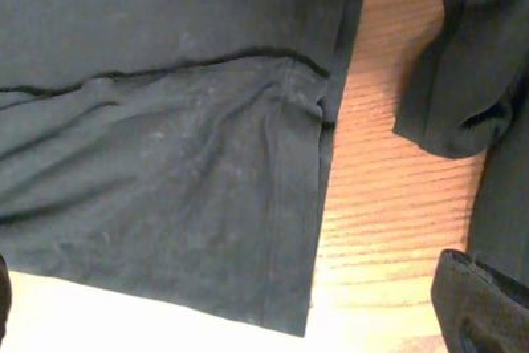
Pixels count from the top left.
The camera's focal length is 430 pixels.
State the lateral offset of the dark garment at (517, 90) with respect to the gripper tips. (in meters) I'd say 0.141 meters right.
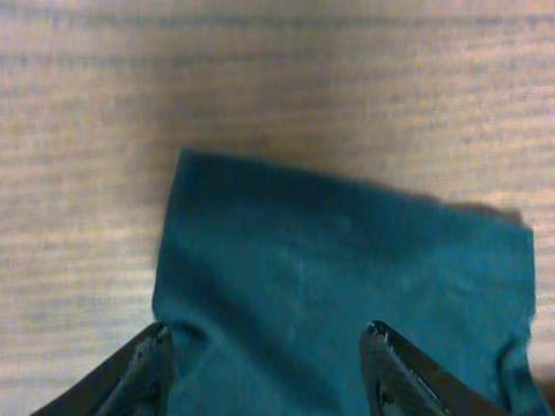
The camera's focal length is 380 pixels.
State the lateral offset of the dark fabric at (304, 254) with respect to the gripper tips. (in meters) I'd say 0.015 meters right.
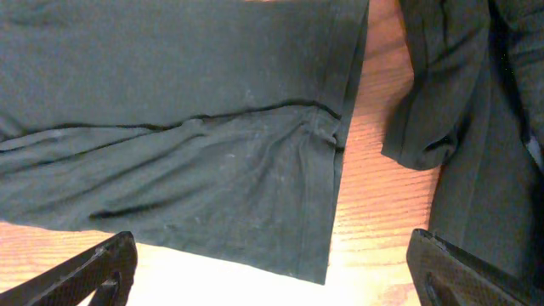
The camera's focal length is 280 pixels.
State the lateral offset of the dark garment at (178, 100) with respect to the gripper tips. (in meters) I'd say 0.089 meters left.
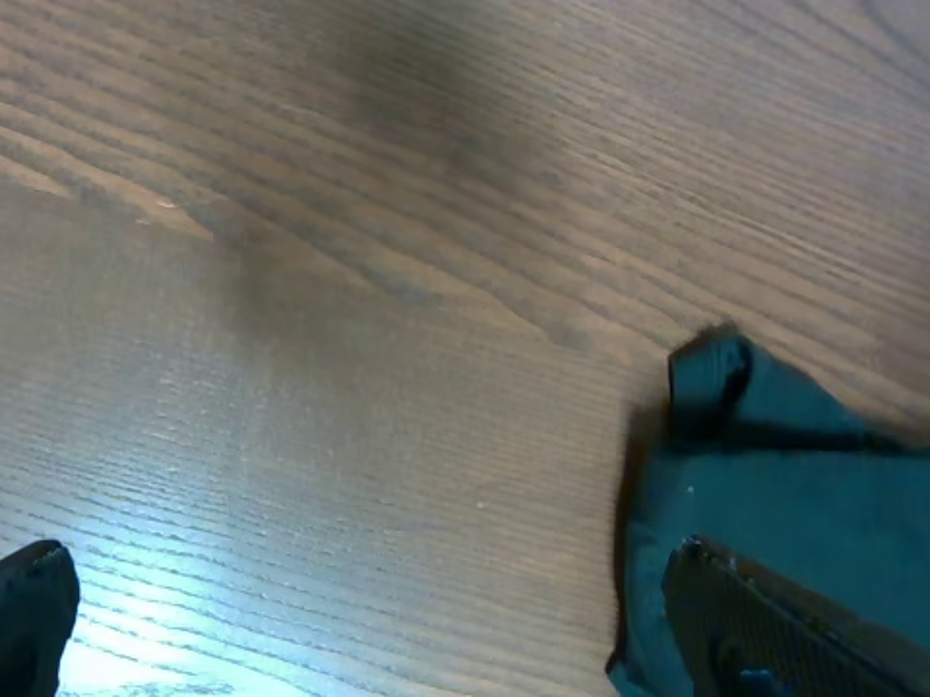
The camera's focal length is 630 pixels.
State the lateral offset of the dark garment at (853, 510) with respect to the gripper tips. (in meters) I'd say 0.251 meters right.
